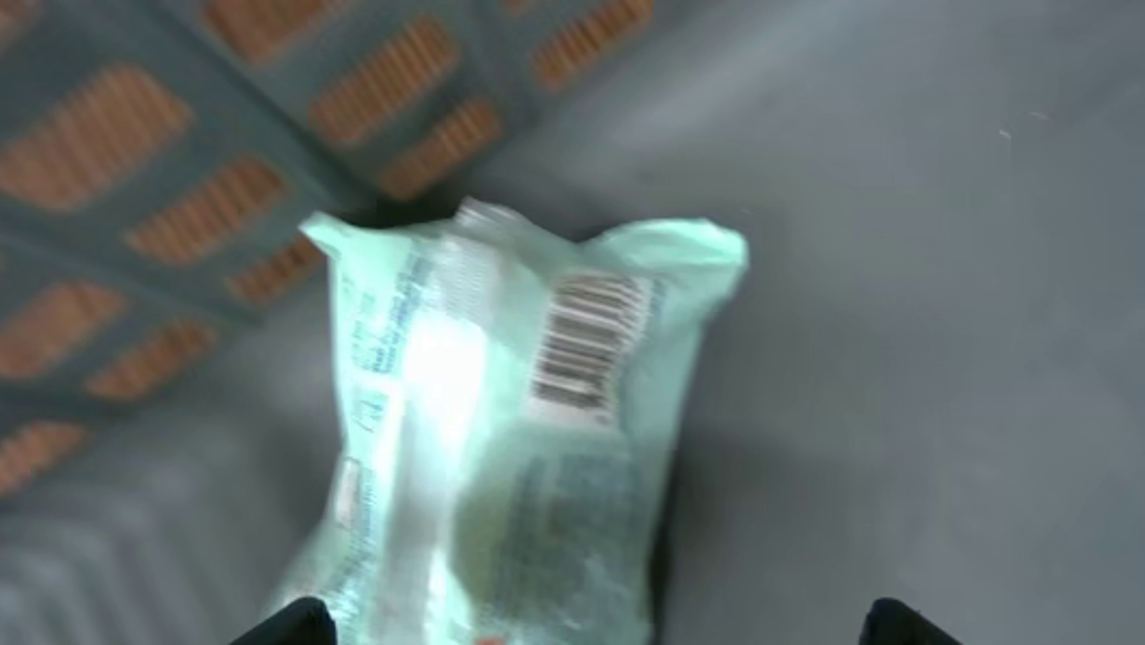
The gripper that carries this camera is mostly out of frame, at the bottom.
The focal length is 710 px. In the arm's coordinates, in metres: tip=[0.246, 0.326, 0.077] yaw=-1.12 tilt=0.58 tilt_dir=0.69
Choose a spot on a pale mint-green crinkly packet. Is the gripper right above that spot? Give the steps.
Pale mint-green crinkly packet: pixel (520, 334)
Spot straight below the gripper: (611, 593)
Error right in the image ≈ -0.014 m
Error up in the image ≈ 0.046 m
Image right, in the arm's axes = (cos(yaw), sin(yaw)) = (cos(-1.12), sin(-1.12)) = (0.436, -0.900)
Image up, in the arm's axes = (-sin(yaw), cos(yaw)) = (0.900, 0.436)
Move = error right × image right + error up × image up = -0.014 × (0.436, -0.900) + 0.046 × (0.900, 0.436) = (0.035, 0.033) m
New position = tip + move = (0.246, 0.326) + (0.035, 0.033) = (0.281, 0.359) m
Length of the move = √(0.035² + 0.033²) = 0.048 m
Lined up (within 0.02 m)? 0.048 ≥ 0.02, so no
